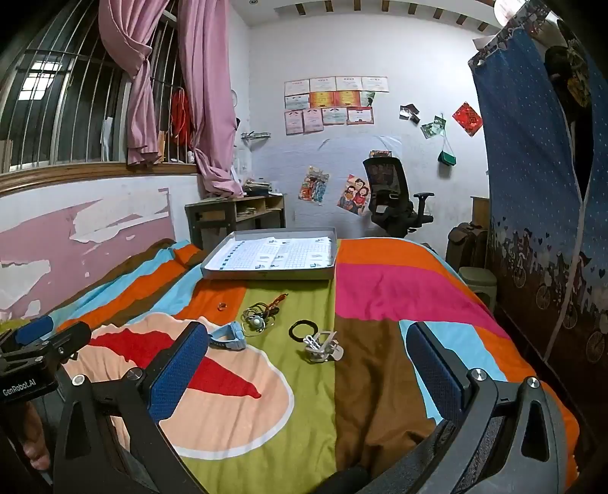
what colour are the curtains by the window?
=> pink
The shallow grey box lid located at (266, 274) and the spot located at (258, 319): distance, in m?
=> approximately 0.12 m
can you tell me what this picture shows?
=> a bedroom seen from a gripper over a colourful bedspread, with a few watches or bracelet-like items and a shallow tray on it, and a desk and office chair by the far wall.
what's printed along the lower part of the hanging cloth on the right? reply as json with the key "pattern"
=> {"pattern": "people riding bicycles"}
